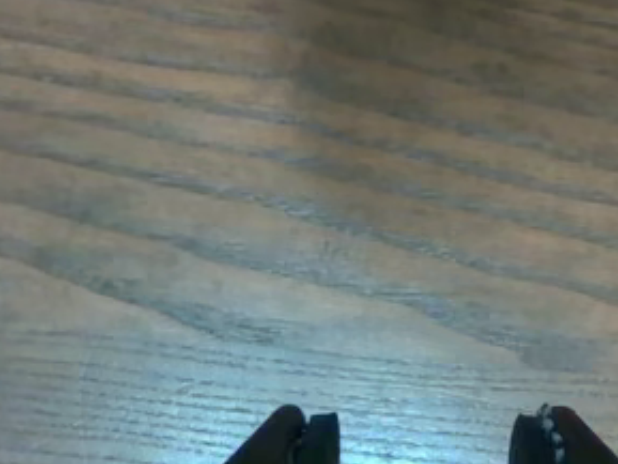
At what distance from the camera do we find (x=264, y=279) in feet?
0.621

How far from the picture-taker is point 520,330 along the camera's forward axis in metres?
0.185

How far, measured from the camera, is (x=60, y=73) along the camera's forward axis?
7.40 inches

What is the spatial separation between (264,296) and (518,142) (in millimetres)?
79

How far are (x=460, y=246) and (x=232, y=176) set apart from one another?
2.49 inches

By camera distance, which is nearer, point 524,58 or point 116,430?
point 524,58

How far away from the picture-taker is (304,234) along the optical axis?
187 mm

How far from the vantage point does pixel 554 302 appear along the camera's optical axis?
183mm

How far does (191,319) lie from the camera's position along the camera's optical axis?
0.193 metres

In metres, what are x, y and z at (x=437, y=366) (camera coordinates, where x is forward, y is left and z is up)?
(0.188, -0.035, -0.037)

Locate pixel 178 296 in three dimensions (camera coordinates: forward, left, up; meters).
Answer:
(0.192, 0.033, -0.017)

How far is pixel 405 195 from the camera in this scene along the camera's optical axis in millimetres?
183

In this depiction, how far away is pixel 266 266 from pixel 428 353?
50 mm

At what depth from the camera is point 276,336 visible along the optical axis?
0.191 meters

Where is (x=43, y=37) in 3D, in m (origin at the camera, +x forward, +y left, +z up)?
(0.187, 0.066, 0.050)

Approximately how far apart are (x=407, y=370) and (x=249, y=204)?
0.062m

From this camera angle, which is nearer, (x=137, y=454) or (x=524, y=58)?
(x=524, y=58)

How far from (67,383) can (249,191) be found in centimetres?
7.0

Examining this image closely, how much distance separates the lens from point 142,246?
0.191 meters

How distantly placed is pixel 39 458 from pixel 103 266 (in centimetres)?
5.5
